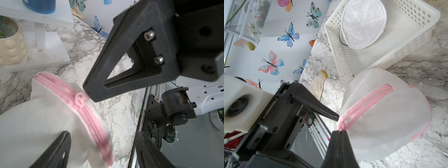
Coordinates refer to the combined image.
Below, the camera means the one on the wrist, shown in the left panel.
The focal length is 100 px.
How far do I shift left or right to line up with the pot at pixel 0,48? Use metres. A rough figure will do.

Left by 0.23 metres

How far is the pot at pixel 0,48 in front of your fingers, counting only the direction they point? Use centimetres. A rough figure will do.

17 centimetres

